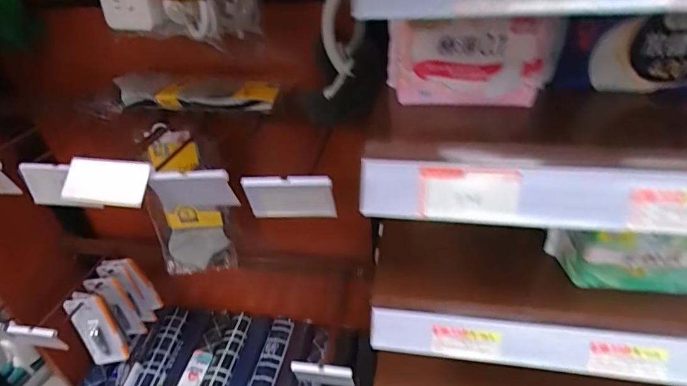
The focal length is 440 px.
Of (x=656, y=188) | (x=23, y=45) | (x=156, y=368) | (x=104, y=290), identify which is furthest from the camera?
(x=156, y=368)

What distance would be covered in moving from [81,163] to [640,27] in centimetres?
50.6

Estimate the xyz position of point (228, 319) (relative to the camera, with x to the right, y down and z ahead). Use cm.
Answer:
(-24.4, 27.0, 92.8)

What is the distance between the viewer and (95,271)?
0.778 m

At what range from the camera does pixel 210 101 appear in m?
0.517

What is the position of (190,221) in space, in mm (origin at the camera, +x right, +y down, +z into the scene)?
(-235, 44, 671)

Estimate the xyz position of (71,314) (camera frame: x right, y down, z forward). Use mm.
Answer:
(-450, 201, 721)

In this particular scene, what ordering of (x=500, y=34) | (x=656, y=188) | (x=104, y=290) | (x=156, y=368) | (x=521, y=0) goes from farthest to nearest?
(x=156, y=368) → (x=104, y=290) → (x=500, y=34) → (x=656, y=188) → (x=521, y=0)

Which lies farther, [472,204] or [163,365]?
[163,365]

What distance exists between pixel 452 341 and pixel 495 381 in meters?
0.153

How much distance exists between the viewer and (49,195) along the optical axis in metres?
0.433

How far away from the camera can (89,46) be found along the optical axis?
1.812 feet

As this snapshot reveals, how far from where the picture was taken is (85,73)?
0.578m

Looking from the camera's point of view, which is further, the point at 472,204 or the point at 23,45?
the point at 23,45

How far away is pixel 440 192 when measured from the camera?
321mm

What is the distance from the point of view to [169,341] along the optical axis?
2.962ft

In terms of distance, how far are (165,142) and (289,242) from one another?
0.313 meters

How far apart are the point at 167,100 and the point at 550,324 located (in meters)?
0.476

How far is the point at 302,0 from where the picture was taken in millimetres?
508

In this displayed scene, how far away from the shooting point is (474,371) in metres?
0.533

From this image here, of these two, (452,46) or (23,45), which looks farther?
(23,45)

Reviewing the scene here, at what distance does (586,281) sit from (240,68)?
0.487 m

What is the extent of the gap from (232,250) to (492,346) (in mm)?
455
